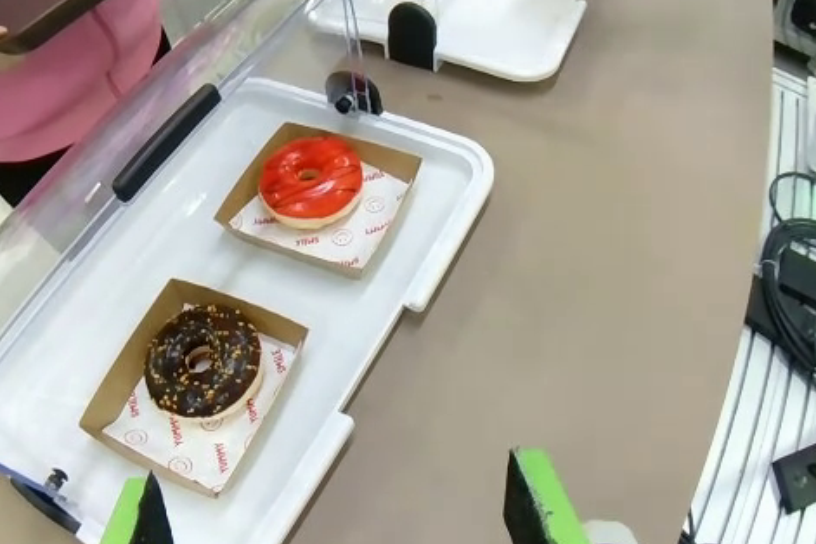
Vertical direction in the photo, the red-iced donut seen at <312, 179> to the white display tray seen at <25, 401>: down.
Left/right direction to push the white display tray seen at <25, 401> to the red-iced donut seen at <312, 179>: right.
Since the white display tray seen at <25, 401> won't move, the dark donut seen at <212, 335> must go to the left in the image to meet it.
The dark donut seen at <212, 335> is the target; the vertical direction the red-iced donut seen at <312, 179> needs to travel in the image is down.
